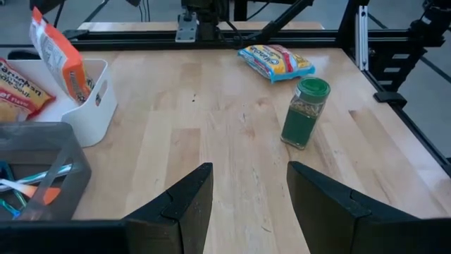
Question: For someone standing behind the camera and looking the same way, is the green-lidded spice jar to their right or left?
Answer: right

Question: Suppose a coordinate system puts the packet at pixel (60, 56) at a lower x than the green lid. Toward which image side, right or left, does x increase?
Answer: right

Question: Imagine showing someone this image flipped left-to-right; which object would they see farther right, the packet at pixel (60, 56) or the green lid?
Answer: the packet

